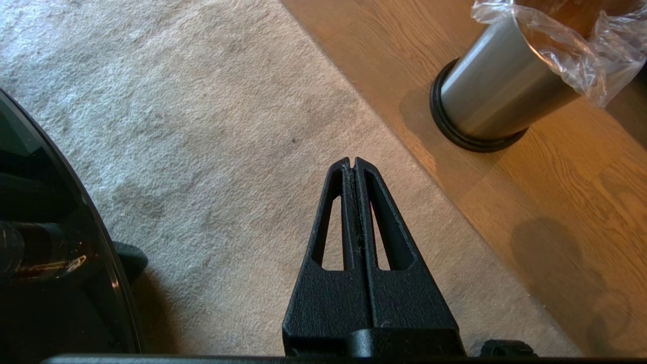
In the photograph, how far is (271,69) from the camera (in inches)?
29.99

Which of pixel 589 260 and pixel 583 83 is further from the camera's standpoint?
pixel 589 260

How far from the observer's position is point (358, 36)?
788 mm

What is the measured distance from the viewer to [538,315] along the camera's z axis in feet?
2.192

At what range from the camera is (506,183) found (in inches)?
28.34

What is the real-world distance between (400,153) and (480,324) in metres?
0.384

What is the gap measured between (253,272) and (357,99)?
1.440 ft

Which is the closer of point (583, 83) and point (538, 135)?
point (583, 83)

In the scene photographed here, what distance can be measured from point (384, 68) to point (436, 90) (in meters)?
0.130

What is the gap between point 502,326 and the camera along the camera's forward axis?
0.663 meters

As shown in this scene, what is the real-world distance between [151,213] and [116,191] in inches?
3.70

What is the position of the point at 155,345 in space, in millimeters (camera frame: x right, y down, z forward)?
(-328, 305, 645)

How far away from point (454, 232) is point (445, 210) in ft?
0.163

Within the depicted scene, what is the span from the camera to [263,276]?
674 millimetres

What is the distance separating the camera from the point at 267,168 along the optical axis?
2.349 feet

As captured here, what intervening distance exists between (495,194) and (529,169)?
0.333 ft

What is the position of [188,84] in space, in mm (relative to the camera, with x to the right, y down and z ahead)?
(-307, -240, 752)

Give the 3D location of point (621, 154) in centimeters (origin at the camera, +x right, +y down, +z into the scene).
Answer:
(67.0, -7.9, 73.3)

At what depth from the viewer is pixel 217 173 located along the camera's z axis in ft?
2.338

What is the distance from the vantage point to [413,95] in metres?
0.759
